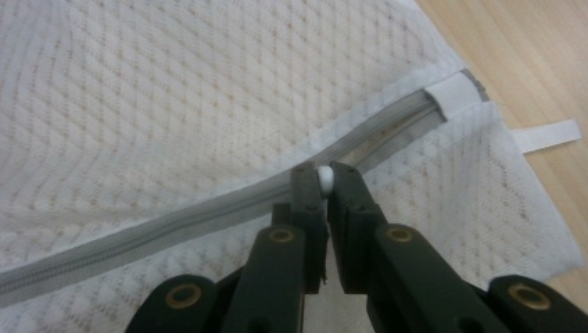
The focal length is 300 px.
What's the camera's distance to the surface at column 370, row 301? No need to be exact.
Roughly 7 centimetres.
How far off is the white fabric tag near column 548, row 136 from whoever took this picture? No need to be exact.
Roughly 14 centimetres.
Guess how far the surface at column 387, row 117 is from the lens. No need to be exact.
Roughly 13 centimetres.
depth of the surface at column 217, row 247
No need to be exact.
Roughly 12 centimetres.
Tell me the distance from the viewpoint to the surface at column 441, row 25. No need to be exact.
Roughly 15 centimetres.
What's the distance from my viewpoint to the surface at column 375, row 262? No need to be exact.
Roughly 7 centimetres.
